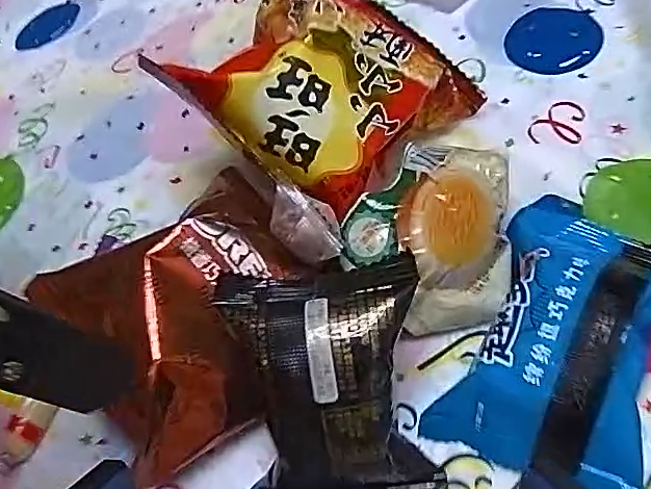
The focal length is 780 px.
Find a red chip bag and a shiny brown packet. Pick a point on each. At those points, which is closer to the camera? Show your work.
Red chip bag: pixel (324, 94), depth: about 25.2 cm
Shiny brown packet: pixel (181, 344), depth: about 22.1 cm
Compare the depths: 22.1 < 25.2
Closer to the camera: shiny brown packet
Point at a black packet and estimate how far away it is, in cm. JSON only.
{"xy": [324, 384], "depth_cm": 20.5}
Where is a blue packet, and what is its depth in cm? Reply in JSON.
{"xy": [575, 344], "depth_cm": 21.0}
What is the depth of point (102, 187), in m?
0.322
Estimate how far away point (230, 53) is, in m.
0.361
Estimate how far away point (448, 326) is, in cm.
25.1
